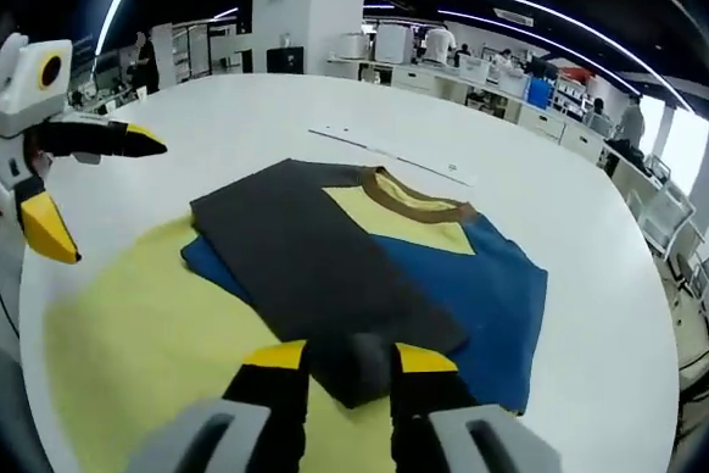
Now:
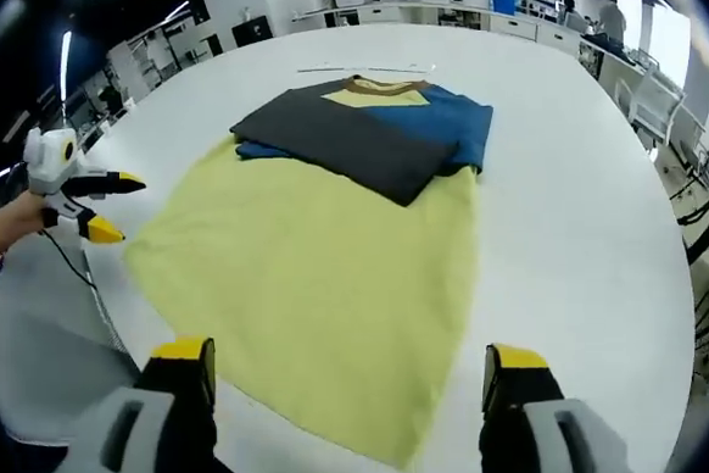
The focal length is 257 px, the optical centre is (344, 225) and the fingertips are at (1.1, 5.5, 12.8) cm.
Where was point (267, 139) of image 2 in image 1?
[224, 245]
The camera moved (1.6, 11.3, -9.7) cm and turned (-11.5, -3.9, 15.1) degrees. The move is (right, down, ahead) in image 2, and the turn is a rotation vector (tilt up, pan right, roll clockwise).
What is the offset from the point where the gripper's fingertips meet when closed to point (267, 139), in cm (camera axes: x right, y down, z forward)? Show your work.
Match in image 1: (224, 245)
Lens distortion: too large to triangulate
Depth by eye ~ 30.3 cm
Right of the camera ~ -9.8 cm
Down from the camera ~ -11.0 cm
Offset = (right, down, depth) - fingertips = (-9.8, -11.0, 30.3) - (1.1, 5.5, 12.8) = (-10.9, -16.5, 17.5) cm
Would closing now pinch that exact spot? no
